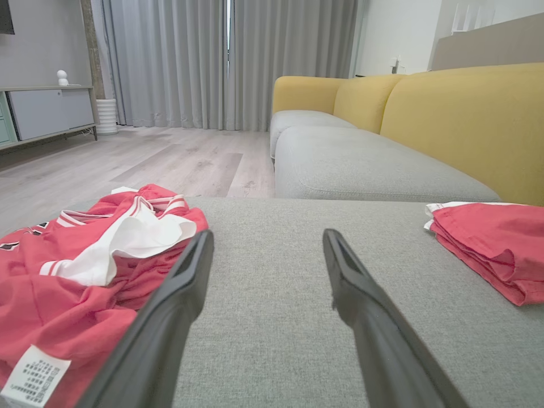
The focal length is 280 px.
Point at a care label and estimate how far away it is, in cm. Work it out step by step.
Position in the image: (38, 372)
Edges: (14, 367), (53, 391)
Size in the image = sqrt((53 - 14)^2 + (391 - 367)^2) = 46 px
True size ≈ 2.5 cm
Depth = focal length * true size / size in the image = 280 * 2.5 / 46 = 15.2 cm
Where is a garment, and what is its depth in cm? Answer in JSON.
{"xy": [30, 307], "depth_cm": 18.5}
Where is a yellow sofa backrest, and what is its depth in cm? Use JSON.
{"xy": [524, 122], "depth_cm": 69.9}
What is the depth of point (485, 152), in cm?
82.3
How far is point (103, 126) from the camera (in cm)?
291.5
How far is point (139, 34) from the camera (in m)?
3.267
